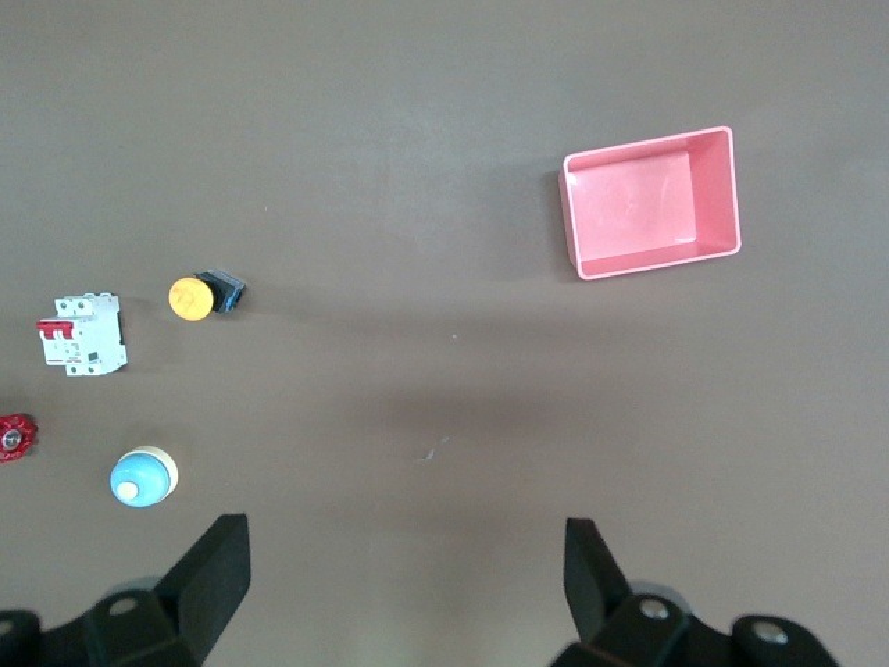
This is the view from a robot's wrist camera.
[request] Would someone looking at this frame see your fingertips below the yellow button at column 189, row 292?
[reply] yes
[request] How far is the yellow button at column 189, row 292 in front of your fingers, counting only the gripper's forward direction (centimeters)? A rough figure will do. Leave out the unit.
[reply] 33
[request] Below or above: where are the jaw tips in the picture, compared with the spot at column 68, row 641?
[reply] above
